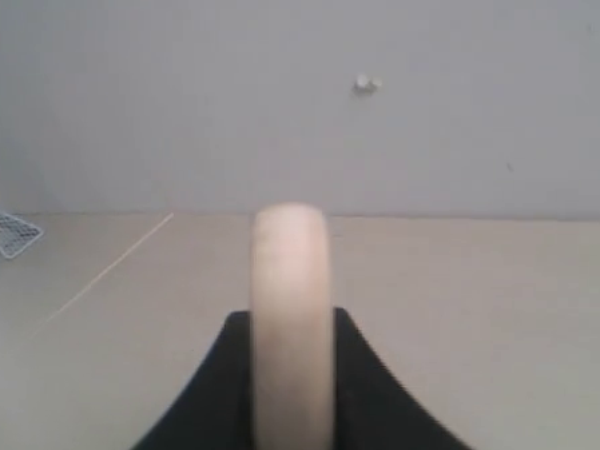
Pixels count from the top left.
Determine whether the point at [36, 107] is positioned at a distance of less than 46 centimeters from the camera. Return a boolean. false
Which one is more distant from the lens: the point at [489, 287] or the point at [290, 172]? The point at [290, 172] is the farther one.
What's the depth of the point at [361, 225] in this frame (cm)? Looks like 60.3 centimeters.
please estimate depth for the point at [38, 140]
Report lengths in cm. The point at [38, 140] sits about 121.9 centimeters away.
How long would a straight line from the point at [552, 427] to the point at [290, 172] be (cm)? Estimated: 37.9 centimeters.
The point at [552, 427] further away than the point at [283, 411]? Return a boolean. true
